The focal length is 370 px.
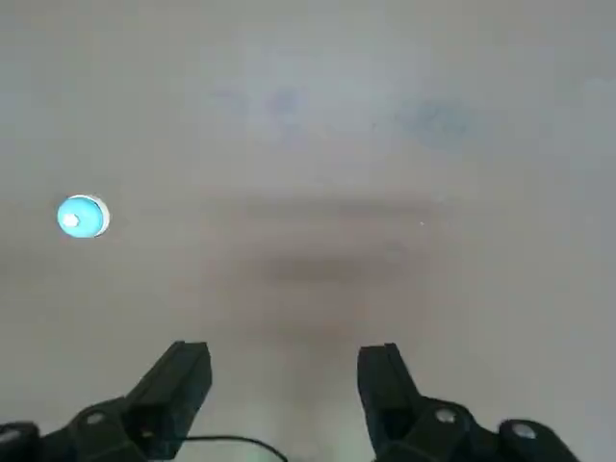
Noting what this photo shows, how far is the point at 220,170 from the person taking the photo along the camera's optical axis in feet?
1.729

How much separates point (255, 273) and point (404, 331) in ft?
0.830

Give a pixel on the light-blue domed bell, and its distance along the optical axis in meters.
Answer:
[89,219], 0.519 meters

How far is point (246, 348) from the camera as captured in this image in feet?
1.975

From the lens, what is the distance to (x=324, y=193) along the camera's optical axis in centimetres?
53.4

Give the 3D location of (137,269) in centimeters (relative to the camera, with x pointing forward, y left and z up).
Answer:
(56.7, 26.6, -5.2)

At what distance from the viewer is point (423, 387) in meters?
0.621

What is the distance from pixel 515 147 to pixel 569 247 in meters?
0.178

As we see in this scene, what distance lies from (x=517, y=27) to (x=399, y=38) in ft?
0.497

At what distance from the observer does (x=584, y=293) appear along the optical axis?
1.877ft

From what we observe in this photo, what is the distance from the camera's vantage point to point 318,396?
0.625 metres

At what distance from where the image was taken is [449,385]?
0.619 meters

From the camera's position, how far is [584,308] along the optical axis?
0.579 metres

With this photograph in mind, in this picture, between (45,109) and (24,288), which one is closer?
(45,109)

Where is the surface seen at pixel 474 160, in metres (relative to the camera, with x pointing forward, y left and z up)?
(0.521, -0.230, 0.105)

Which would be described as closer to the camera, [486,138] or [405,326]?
[486,138]

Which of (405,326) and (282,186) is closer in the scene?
(282,186)

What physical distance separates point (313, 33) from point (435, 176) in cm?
25.4
